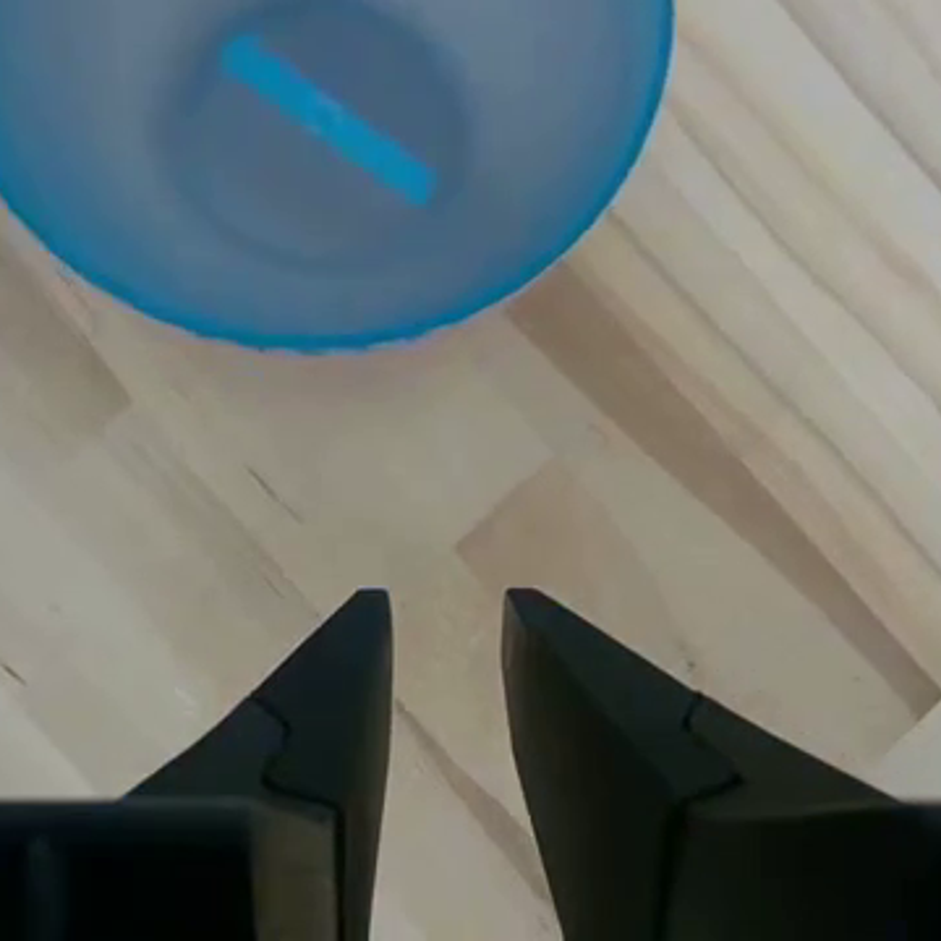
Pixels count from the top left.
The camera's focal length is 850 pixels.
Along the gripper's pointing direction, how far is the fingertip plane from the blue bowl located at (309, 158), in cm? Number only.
18.3

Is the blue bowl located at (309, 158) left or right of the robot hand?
left

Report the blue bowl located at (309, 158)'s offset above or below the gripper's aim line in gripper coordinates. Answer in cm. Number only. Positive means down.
-5.6

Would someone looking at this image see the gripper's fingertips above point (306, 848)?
yes

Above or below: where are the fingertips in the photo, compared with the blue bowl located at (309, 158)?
below

